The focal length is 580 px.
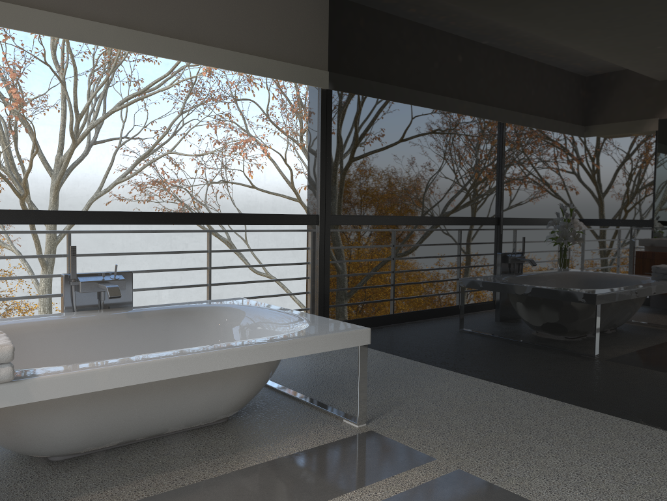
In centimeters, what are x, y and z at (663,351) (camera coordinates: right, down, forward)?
(169, 55, 296)

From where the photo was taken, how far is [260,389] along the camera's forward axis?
9.79 feet

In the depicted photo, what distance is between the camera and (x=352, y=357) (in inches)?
174

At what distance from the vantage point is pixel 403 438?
2.81 m

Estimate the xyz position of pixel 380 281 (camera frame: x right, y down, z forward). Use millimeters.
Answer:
(371, 292, 4601)

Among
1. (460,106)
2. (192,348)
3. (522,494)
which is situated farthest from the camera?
(460,106)

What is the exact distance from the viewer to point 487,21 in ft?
12.3

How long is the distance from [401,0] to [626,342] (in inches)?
113

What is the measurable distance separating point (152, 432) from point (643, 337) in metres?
2.52

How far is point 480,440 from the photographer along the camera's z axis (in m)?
2.80

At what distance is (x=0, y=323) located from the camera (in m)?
2.95

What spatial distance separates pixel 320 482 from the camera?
2.33 m

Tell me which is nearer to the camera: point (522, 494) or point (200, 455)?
point (522, 494)

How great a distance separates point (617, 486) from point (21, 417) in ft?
7.82

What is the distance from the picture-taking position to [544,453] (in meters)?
2.66

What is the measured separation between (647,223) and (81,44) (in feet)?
16.9

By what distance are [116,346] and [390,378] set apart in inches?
68.3

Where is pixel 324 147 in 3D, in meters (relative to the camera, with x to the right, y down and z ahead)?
(-0.08, -0.86, 5.10)

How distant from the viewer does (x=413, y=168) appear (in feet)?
14.1

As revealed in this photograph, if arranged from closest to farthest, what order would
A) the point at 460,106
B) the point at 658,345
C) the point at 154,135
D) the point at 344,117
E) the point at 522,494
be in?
1. the point at 522,494
2. the point at 658,345
3. the point at 460,106
4. the point at 344,117
5. the point at 154,135

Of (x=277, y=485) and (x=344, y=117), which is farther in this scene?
(x=344, y=117)

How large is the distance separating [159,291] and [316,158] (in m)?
4.58

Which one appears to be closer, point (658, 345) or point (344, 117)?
point (658, 345)
